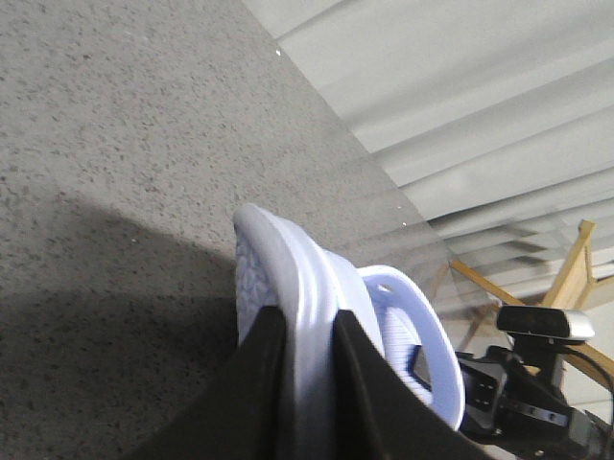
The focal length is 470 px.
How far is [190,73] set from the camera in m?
0.317

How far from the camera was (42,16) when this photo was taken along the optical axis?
22.0 cm

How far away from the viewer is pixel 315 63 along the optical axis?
0.506m

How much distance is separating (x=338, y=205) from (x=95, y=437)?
351mm

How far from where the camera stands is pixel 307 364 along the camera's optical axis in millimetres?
97

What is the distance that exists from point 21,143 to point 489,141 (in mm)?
631

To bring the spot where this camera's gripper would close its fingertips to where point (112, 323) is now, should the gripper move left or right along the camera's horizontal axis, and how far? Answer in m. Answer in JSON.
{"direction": "left", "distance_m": 0.084}

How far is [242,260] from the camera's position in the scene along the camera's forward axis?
15.1 centimetres

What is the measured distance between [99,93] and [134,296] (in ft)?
0.337

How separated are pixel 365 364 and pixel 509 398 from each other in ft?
1.040

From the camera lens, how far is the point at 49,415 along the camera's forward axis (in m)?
0.170

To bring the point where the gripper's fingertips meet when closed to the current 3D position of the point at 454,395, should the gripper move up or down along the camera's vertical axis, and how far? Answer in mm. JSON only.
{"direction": "down", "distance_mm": 57}

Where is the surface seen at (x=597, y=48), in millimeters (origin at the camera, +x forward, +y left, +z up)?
(545, -330, 186)

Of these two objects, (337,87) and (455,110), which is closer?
(337,87)

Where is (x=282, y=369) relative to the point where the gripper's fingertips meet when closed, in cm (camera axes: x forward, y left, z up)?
(-2.0, 0.5, 0.1)

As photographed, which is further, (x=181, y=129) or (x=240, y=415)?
(x=181, y=129)

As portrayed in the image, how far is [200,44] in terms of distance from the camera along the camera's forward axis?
0.340 metres

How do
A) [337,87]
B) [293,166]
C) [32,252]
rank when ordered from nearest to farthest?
[32,252] < [293,166] < [337,87]

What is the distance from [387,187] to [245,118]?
38.6 cm

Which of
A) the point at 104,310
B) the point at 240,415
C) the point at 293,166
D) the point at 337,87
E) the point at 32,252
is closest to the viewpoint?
the point at 240,415

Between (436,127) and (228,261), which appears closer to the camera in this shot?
(228,261)

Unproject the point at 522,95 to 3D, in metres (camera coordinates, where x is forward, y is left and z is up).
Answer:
(0.606, -0.273, 0.147)

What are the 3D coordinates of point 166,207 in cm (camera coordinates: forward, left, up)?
(25.8, 7.7, 0.2)

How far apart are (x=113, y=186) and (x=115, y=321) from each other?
0.064m

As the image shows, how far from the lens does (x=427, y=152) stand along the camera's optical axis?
702 millimetres

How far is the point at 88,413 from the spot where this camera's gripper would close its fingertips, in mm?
116

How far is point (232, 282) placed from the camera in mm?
292
